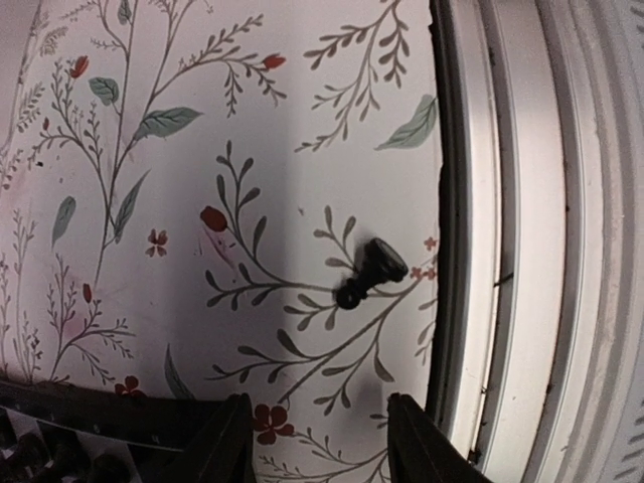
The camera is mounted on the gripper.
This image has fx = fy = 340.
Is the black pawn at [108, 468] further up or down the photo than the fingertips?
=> down
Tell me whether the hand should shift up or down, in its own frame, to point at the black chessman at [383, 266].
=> up
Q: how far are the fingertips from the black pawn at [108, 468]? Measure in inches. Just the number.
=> 4.0
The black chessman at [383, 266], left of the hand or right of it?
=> right
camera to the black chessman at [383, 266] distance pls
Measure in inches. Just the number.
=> 4.3
